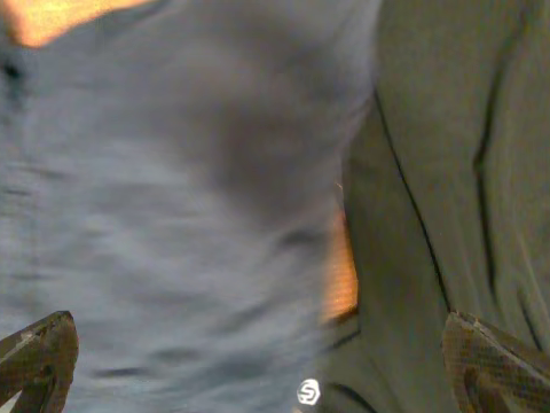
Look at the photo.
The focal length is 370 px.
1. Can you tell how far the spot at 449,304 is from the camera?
Estimated at 0.295 metres.
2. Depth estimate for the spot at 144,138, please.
I'd estimate 0.309 metres.
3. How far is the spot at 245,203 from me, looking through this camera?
Depth: 0.312 metres.
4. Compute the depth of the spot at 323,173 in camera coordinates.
The spot at 323,173 sits about 0.326 metres away.
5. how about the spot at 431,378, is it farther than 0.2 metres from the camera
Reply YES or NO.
YES
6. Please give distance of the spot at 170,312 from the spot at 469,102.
Somewhere around 0.299 metres.
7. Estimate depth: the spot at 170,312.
The camera is 0.288 metres from the spot at 170,312.
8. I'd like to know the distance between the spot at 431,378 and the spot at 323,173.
That's roughly 0.179 metres.
